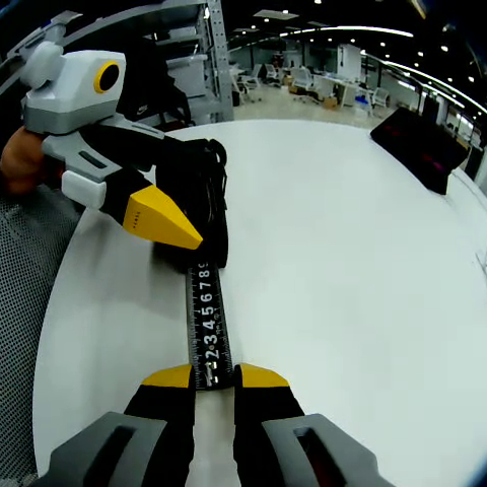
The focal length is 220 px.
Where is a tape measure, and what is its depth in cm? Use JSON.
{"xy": [209, 350], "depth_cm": 10.9}
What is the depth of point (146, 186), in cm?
13.0
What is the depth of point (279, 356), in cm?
12.4
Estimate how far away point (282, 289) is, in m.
0.15
